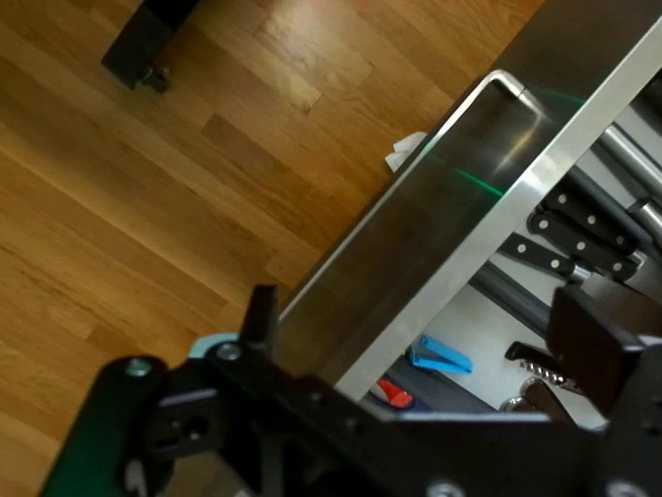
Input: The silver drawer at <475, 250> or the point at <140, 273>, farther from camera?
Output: The farther one is the point at <140, 273>.
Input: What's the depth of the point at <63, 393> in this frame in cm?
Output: Its depth is about 121.7 cm.
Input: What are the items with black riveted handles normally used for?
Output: They are knives, normally used for cutting food.
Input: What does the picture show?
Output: A black gripper is above an open metal-fronted drawer of knives and other kitchen utensils, with a wooden floor beside it.
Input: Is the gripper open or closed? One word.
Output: Open
